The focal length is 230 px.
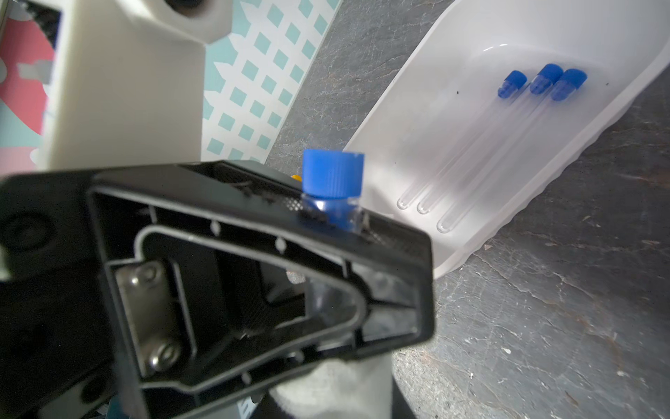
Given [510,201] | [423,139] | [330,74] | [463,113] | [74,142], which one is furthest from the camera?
[330,74]

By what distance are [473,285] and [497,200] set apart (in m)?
0.075

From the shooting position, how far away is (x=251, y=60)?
523mm

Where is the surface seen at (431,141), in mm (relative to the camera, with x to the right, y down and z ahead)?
(119, -67, 273)

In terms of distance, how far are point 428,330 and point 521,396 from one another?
20.7 cm

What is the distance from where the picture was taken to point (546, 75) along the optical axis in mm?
202

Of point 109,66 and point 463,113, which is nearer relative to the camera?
point 109,66

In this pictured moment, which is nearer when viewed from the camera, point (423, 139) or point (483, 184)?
point (483, 184)

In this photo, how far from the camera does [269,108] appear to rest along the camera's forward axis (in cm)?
58.7

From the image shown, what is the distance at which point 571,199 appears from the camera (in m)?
0.184

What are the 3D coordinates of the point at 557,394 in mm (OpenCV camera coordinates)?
(160, 125, 164)

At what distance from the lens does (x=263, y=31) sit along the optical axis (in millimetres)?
514

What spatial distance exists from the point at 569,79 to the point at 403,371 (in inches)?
11.18

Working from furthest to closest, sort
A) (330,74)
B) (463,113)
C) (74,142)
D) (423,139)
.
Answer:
(330,74)
(423,139)
(463,113)
(74,142)

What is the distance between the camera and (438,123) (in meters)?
0.272

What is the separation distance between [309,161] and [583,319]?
230 mm

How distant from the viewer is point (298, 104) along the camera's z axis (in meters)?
0.514

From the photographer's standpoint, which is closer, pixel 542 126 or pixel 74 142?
pixel 74 142

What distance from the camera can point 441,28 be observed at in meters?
0.230

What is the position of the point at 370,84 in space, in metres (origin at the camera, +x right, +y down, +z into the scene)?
(0.066, -0.176, 0.374)

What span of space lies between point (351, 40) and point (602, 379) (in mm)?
505

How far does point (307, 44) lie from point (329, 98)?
22.9cm

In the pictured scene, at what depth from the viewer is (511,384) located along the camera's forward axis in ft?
0.593
